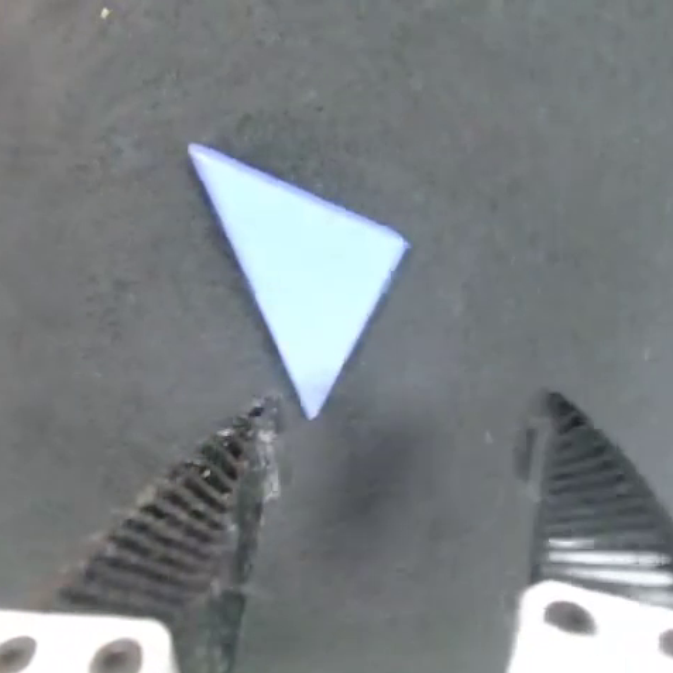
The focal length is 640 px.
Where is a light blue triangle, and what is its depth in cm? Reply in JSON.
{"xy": [319, 261], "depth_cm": 14.9}
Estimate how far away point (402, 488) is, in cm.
18.8
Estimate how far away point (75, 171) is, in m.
0.129
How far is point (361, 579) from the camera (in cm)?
20.1
